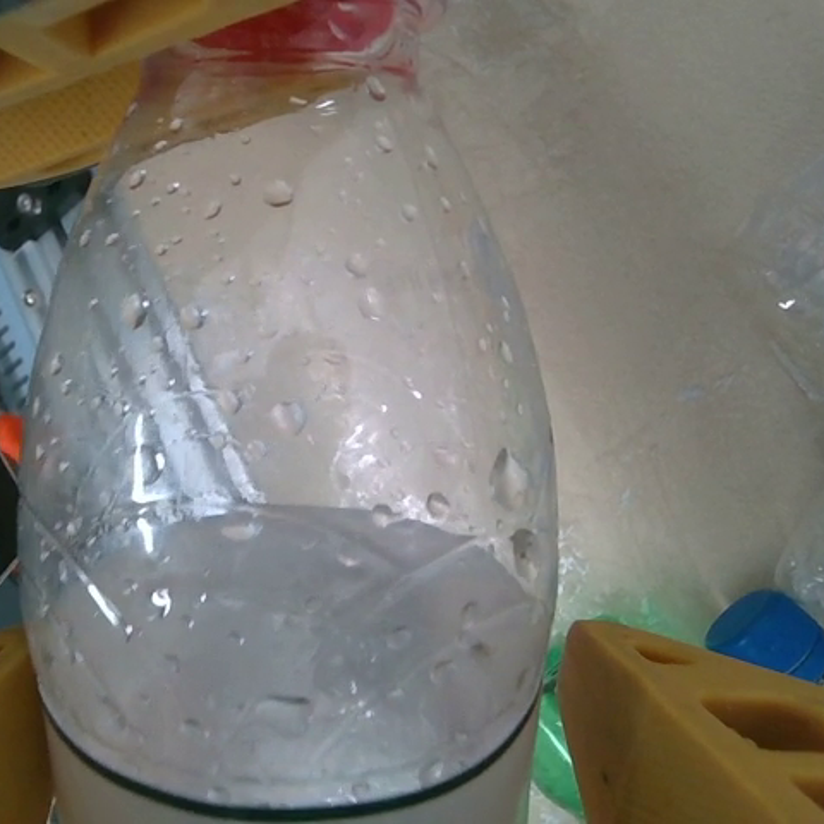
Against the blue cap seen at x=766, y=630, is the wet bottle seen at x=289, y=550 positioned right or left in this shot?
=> left
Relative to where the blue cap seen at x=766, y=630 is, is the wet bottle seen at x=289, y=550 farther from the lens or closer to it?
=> closer
